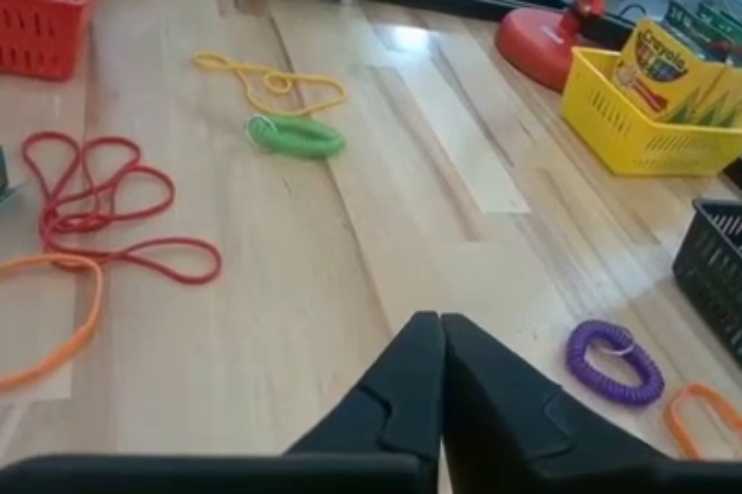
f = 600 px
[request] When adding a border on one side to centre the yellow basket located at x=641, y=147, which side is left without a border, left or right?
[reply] left
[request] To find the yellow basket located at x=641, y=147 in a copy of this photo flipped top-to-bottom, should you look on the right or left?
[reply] right
